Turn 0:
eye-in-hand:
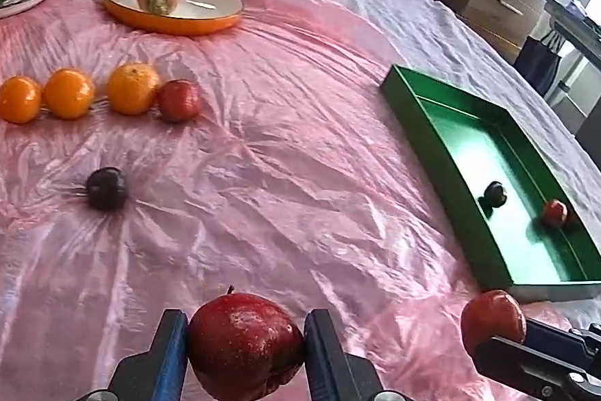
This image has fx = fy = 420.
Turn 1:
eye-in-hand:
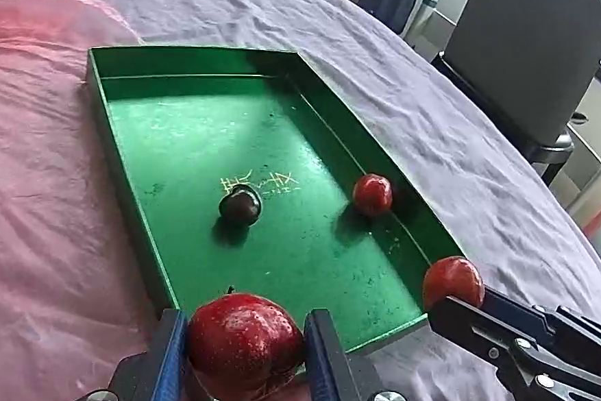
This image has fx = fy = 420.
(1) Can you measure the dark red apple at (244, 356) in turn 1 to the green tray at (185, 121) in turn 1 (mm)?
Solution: The green tray at (185, 121) in turn 1 lies at a distance from the dark red apple at (244, 356) in turn 1 of about 266 millimeters.
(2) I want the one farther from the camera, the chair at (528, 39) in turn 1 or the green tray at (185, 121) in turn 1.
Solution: From the camera's viewpoint, the farther of the chair at (528, 39) in turn 1 and the green tray at (185, 121) in turn 1 is the chair.
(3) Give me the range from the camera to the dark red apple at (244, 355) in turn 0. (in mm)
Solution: The scene depth at the dark red apple at (244, 355) in turn 0 is 106 millimeters.
